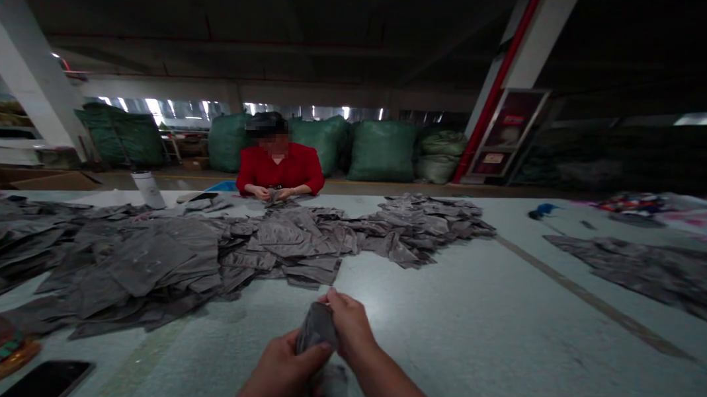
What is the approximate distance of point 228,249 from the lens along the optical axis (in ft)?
1.542

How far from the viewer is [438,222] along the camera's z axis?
77.0 centimetres

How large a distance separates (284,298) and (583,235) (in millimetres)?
1260

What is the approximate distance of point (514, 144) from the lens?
5.159 metres

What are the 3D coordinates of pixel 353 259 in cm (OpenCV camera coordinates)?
(-0.1, 24.6, 60.0)

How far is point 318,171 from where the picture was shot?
3.899 feet

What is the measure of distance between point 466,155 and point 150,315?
563.3 centimetres

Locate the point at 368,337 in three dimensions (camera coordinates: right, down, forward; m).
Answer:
(0.020, 0.247, 0.261)

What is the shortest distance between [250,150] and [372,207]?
2.595ft

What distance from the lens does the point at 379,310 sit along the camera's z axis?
1.406 feet

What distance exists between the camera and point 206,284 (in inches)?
14.46

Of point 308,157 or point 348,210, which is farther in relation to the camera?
point 308,157

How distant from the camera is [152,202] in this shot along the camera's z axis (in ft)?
2.793

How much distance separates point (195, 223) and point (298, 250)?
0.288 m

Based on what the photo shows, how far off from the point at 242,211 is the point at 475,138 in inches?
205.56

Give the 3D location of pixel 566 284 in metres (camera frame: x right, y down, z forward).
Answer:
(0.577, 0.312, 0.598)

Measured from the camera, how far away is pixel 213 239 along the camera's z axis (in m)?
0.450

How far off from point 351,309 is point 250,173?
1.100 metres

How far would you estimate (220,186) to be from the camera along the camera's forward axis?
2.013 m
